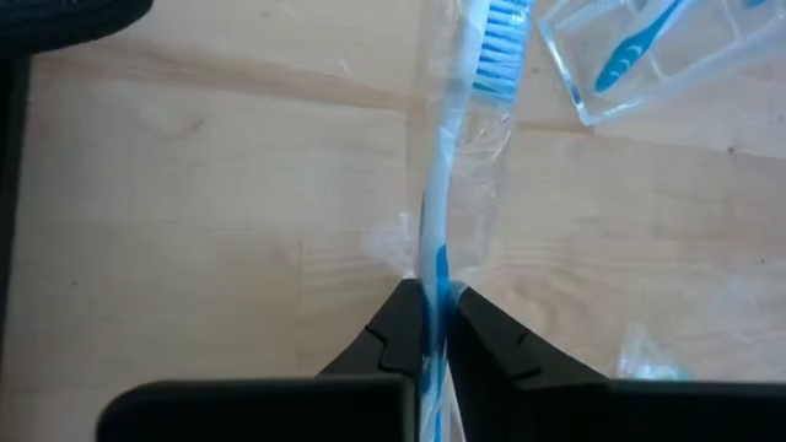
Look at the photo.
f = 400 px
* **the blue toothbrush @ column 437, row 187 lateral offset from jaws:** 0.006 m right
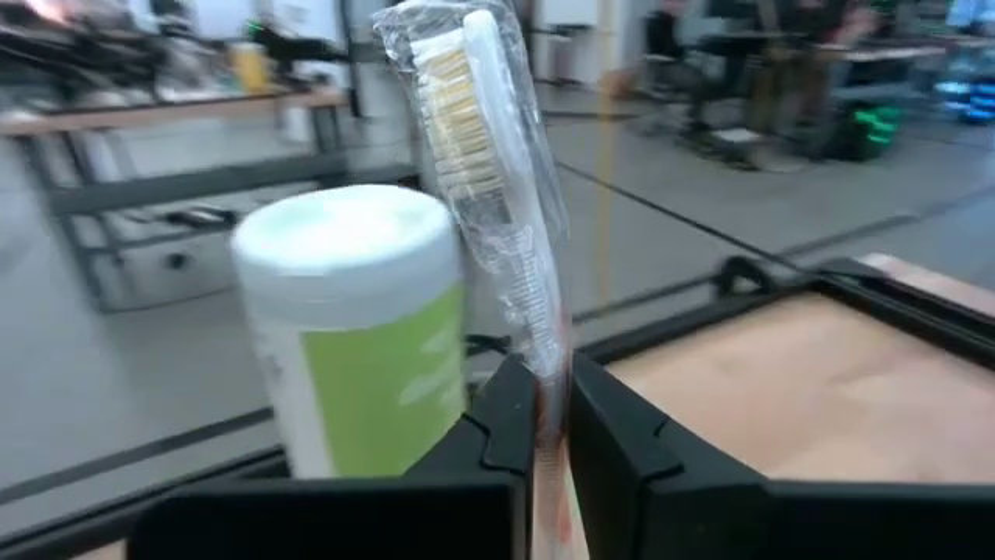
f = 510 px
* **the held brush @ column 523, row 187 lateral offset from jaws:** 0.006 m left
